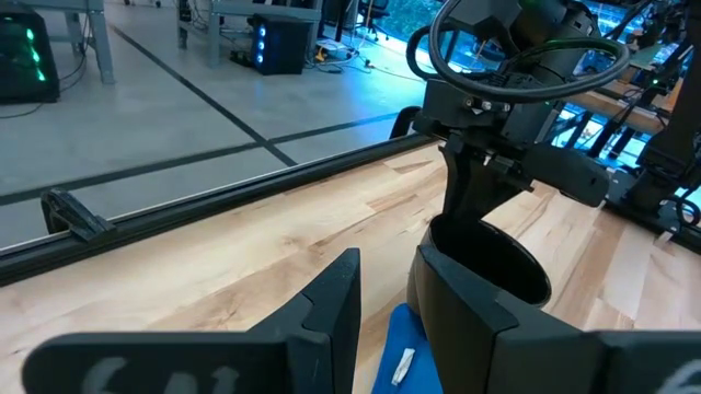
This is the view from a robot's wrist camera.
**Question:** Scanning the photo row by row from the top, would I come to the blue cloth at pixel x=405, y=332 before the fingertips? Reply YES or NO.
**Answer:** NO

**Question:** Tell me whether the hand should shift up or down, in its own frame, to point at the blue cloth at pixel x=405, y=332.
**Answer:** down

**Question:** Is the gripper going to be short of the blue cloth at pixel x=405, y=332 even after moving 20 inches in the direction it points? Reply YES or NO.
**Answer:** NO

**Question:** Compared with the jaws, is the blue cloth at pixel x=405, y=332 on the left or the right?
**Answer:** right

